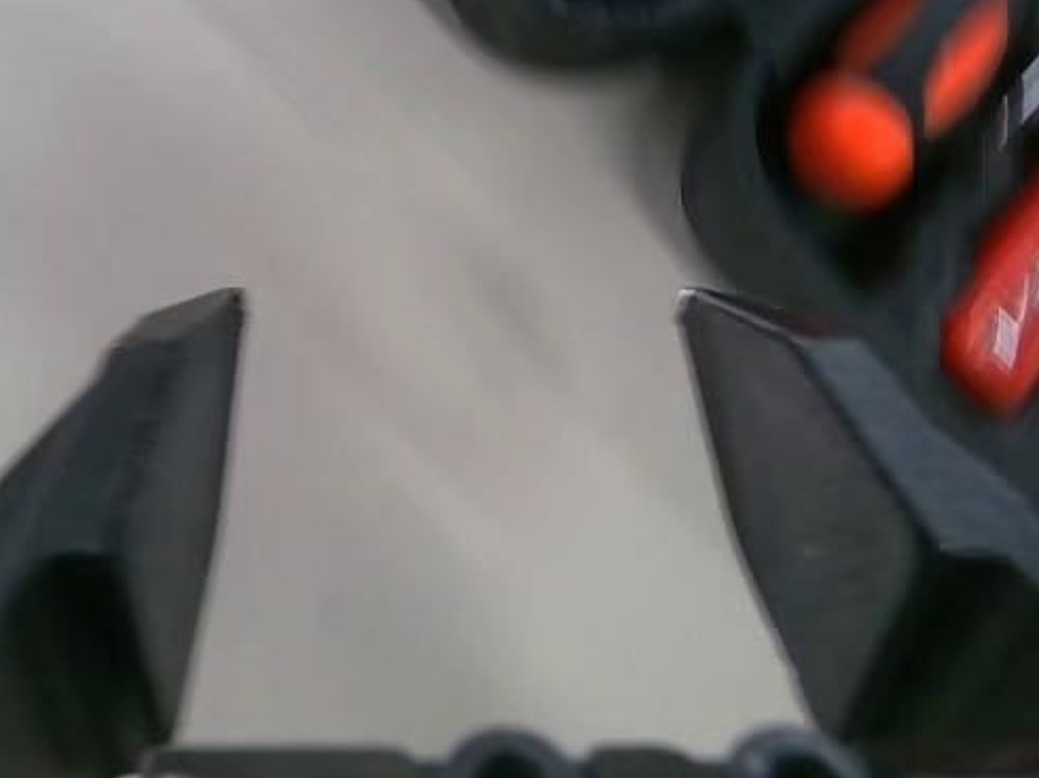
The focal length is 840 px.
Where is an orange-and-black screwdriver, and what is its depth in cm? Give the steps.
Position in the image: (921, 56)
Edge pixels: (871, 5), (980, 102)
Size in the image = √((980 − 871)² + (102 − 5)²) = 146 px
True size ≈ 2.7 cm
Depth = focal length × true size ÷ size in the image = 840 × 2.7 ÷ 146 = 15.5 cm
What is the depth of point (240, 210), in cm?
13.8
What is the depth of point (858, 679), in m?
0.067
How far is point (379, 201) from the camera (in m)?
0.143
